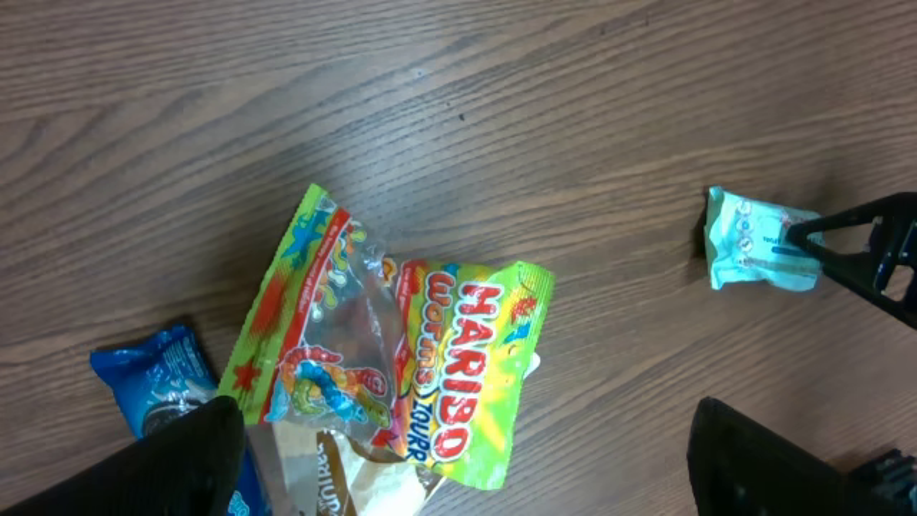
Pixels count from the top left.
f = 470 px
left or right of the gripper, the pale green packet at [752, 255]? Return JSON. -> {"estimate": "right"}
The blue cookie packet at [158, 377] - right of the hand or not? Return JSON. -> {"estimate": false}
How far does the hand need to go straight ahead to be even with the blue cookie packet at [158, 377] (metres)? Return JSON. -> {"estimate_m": 0.148}
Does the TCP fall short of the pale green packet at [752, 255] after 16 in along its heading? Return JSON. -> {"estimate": false}
